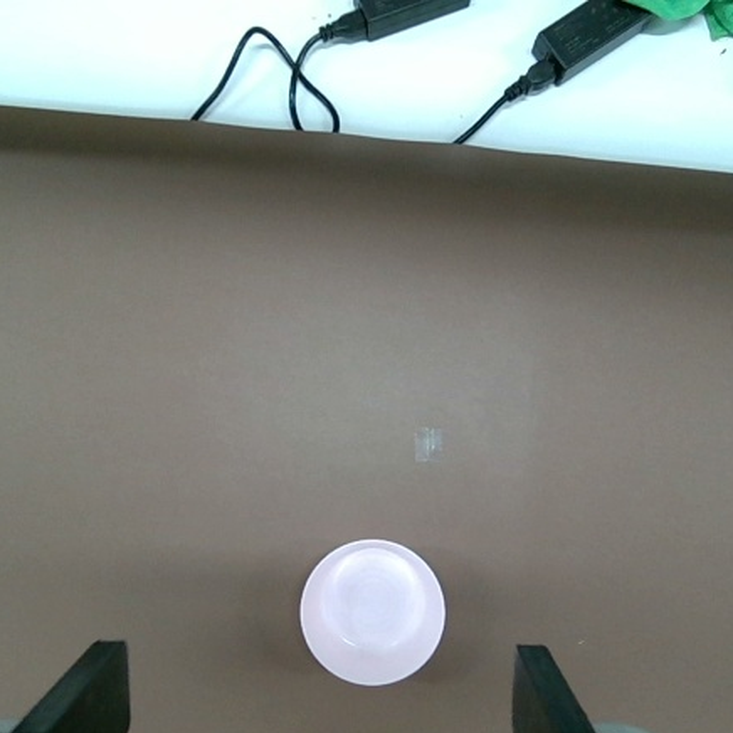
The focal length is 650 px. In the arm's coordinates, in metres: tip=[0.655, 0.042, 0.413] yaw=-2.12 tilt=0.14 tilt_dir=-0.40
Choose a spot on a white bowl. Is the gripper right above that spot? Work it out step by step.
White bowl: pixel (372, 606)
Where the gripper would land: (365, 504)
Gap right in the picture ~ 0.005 m
Gap up in the picture ~ -0.090 m
Picture right, in the arm's axes = (cos(yaw), sin(yaw)) = (cos(-2.12), sin(-2.12)) = (-0.522, -0.853)
Picture up, in the arm's axes = (-sin(yaw), cos(yaw)) = (0.853, -0.522)
Move = gap right * picture right + gap up * picture up = 0.005 * (-0.522, -0.853) + (-0.090) * (0.853, -0.522) = (-0.079, 0.043) m
New position = tip + move = (0.655, 0.042) + (-0.079, 0.043) = (0.576, 0.085) m
Length of the move = sqrt((-0.079)**2 + 0.043**2) = 0.090 m
Lined up (within 0.02 m)? 0.090 >= 0.02, so no
